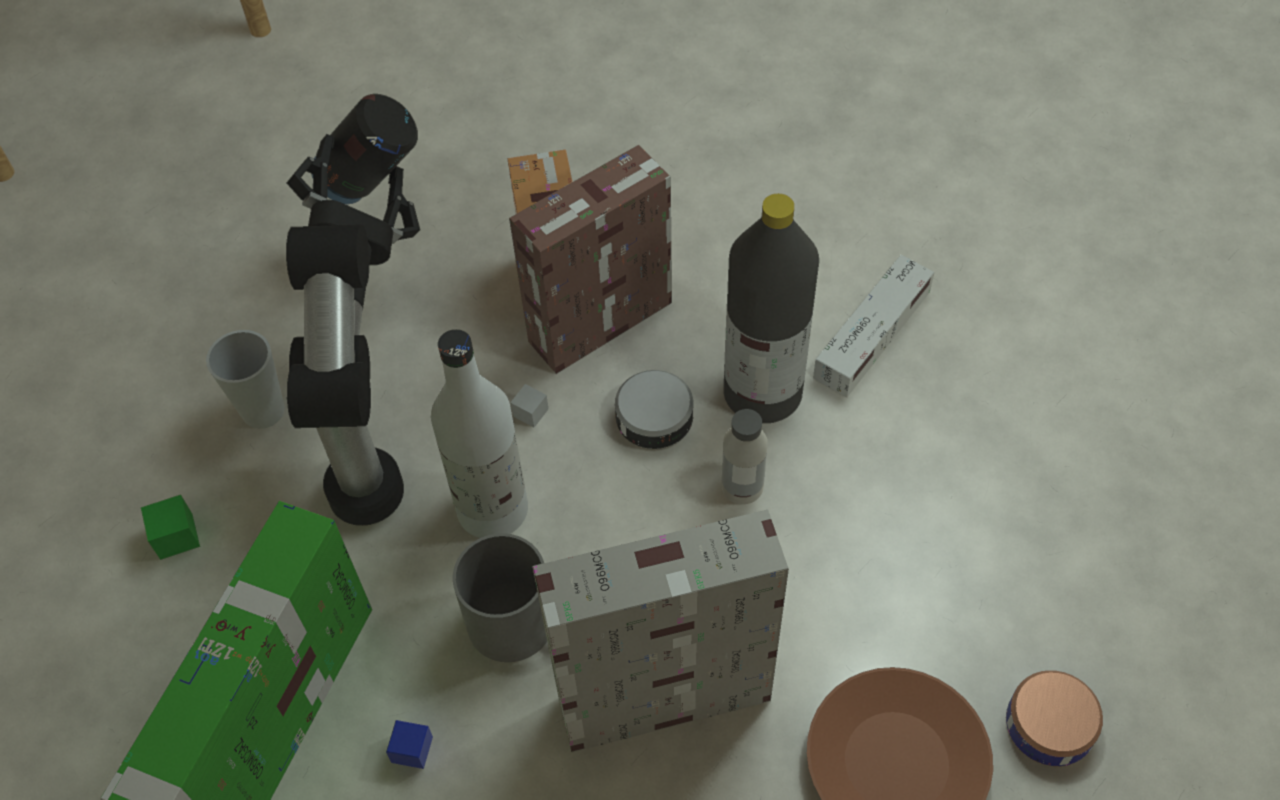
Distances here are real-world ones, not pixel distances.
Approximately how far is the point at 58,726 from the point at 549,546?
0.509 metres

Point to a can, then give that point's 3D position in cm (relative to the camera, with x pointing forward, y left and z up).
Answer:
[654,409], at (154.7, -1.6, -1.0)

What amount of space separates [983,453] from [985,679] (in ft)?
0.847

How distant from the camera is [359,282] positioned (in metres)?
1.374

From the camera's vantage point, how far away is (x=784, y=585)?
3.887ft

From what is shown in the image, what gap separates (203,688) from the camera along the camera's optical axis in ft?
4.000

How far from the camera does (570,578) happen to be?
45.67 inches

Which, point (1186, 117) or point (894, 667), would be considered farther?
point (1186, 117)

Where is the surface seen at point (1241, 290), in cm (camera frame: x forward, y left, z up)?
(165.7, -69.0, 12.6)

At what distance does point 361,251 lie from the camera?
4.533 ft

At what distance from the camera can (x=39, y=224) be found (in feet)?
5.765

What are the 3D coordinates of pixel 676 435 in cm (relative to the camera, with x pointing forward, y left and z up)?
(154.6, -3.9, -3.8)

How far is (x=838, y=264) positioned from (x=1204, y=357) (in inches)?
16.52

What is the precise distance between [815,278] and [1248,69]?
814mm

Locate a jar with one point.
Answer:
(368, 147)

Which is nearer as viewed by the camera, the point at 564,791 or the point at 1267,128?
the point at 564,791

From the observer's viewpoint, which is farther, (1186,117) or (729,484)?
(1186,117)

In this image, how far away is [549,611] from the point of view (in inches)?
45.07

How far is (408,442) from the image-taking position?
157.4cm
